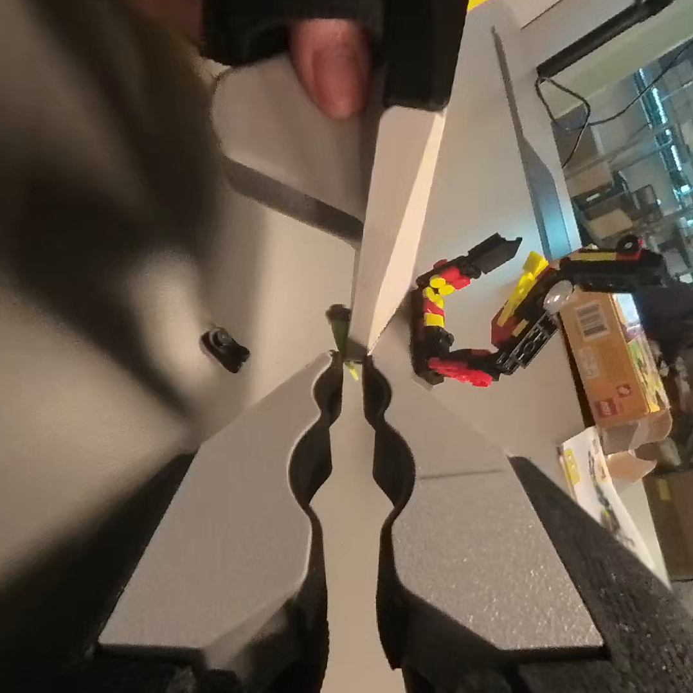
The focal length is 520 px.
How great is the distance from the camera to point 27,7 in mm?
154

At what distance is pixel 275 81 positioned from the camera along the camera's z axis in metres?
0.137

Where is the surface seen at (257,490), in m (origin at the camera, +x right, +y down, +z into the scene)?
(-0.015, 0.025, 0.087)

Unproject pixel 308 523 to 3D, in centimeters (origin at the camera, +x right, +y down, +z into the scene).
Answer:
(-0.6, 2.9, 8.0)

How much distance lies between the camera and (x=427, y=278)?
0.269m

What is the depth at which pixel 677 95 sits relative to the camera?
10.689ft

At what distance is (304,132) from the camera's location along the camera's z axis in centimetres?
13.8

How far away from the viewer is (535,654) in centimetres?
5.9

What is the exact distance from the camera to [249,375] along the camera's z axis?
0.168 metres

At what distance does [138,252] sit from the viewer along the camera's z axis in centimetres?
15.2

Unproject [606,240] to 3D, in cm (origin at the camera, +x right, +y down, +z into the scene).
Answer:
(209.3, -80.9, 424.9)

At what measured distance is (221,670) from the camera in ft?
0.196
